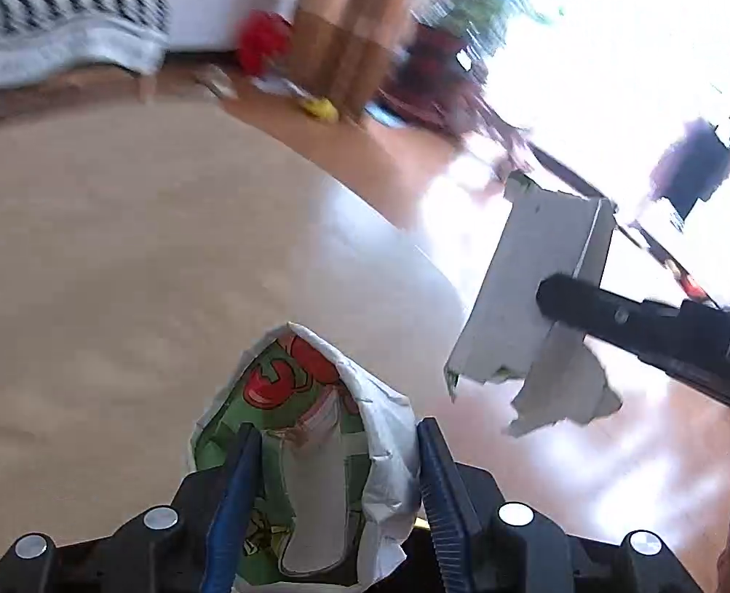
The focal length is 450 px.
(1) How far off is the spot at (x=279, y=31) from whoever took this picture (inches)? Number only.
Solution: 81.6
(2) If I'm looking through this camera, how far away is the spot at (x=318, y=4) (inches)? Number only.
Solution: 75.1
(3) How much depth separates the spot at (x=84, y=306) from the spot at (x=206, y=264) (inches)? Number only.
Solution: 3.0
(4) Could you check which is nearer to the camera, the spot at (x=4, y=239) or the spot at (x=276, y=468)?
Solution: spot at (x=276, y=468)
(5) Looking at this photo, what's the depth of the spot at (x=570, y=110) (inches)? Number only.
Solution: 103.5
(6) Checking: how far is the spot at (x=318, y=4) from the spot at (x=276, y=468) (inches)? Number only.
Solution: 93.1
